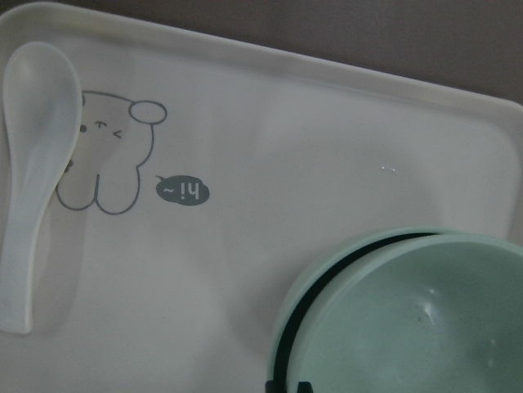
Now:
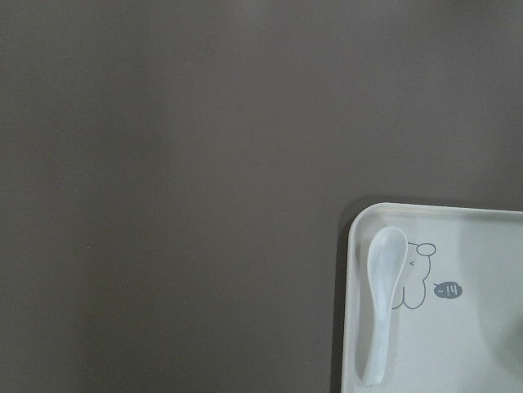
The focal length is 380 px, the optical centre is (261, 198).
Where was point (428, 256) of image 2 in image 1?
[151, 126]
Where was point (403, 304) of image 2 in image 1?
[94, 204]
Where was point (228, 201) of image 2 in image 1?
out of view
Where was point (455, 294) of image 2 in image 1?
[195, 198]
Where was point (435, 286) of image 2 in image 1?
[160, 180]
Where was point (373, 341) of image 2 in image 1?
[3, 259]
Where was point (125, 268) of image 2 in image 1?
out of view
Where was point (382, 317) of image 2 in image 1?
[23, 218]
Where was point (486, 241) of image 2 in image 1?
[266, 114]
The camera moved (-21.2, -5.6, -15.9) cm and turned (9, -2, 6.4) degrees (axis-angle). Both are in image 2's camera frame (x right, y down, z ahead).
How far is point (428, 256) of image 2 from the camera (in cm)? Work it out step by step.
Same point in image 1: (151, 126)
Lens distortion: small
With the camera's turn undone = (151, 126) rotated by (-9, 2, -6.4) degrees = (163, 198)
Parallax in x = 163 − 428 = -265 px
Pixels from centre = 163 − 261 = -98 px
Depth = (focal length × move right − pixels from centre × move ahead) / parallax = (380 × (-21.2) − (-98) × (-15.9)) / (-265) = (-8056 − 1558.2) / (-265) = -9614.2 / (-265) = 36.3 cm
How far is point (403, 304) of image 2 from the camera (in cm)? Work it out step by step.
Same point in image 1: (94, 204)
Lens distortion: small
With the camera's turn undone = (94, 204) rotated by (-9, 2, -6.4) degrees = (112, 282)
Parallax in x = 112 − 403 = -291 px
Pixels from centre = 112 − 261 = -149 px
Depth = (focal length × move right − pixels from centre × move ahead) / parallax = (380 × (-21.2) − (-149) × (-15.9)) / (-291) = (-8056 − 2369.1) / (-291) = -10425.1 / (-291) = 35.8 cm
